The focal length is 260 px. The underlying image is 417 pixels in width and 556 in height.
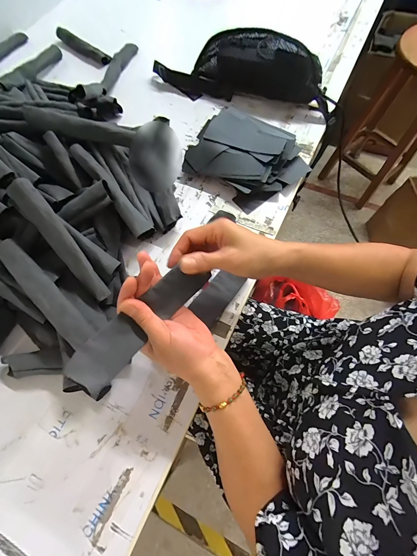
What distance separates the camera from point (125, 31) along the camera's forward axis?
118.0cm

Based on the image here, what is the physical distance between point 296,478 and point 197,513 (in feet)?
3.051

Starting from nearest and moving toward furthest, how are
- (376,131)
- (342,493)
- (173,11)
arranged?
(342,493) → (173,11) → (376,131)

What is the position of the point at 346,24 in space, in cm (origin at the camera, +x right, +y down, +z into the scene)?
(35.2, -64.8, 66.1)

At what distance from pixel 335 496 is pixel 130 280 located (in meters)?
0.267

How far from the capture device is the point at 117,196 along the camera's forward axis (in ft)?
1.245

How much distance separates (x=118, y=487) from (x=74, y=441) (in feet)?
0.273

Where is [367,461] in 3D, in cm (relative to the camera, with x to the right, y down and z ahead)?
(13.0, 15.0, 21.2)

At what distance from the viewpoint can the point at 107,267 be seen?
1.214 feet

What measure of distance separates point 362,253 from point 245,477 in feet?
1.050

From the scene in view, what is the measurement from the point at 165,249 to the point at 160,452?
0.297 metres

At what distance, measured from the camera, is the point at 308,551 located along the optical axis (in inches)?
8.60

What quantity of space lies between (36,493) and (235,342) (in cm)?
37.6

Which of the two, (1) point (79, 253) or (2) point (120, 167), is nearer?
(1) point (79, 253)

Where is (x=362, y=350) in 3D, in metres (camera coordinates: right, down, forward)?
(0.169, 0.079, 0.285)

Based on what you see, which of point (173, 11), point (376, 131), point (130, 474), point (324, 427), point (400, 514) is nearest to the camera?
point (400, 514)

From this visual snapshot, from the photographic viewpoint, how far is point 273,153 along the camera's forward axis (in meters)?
0.456

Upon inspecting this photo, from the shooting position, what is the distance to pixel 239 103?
585mm

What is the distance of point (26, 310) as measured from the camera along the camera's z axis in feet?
1.168

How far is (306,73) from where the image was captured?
52.4 cm

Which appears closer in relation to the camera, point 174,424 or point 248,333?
point 174,424

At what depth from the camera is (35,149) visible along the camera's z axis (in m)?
0.409

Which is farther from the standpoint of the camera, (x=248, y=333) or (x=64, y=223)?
(x=248, y=333)
